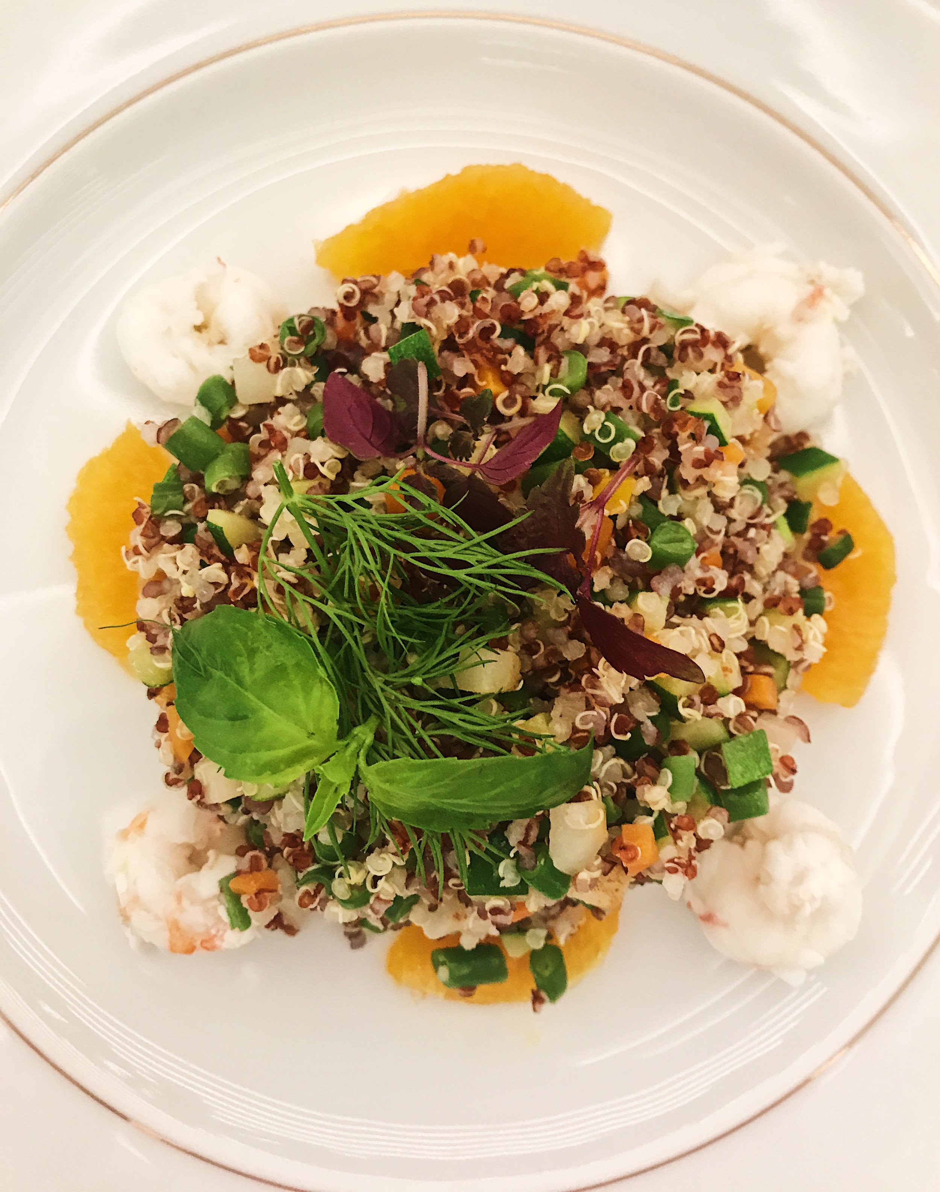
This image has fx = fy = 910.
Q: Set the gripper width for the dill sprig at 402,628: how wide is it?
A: about 1.6 inches
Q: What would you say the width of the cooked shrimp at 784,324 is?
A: about 1.4 inches
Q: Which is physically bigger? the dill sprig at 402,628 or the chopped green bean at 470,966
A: the dill sprig
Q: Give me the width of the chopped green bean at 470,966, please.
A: about 0.3 inches
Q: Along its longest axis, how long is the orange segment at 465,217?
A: about 2.4 inches
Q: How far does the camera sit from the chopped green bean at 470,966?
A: about 7.2 inches
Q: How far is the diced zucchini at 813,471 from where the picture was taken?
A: about 7.3 inches
